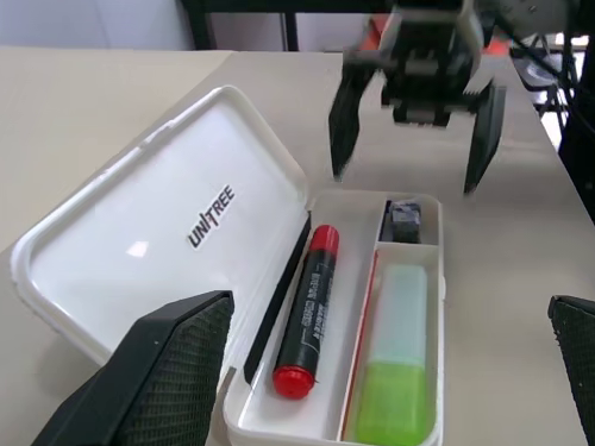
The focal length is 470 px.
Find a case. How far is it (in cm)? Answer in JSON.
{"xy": [210, 207], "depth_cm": 21.6}
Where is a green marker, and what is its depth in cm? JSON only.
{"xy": [392, 420], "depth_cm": 17.6}
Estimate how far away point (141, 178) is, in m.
0.185
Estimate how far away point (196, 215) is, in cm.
20.7
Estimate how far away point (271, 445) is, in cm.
17.5
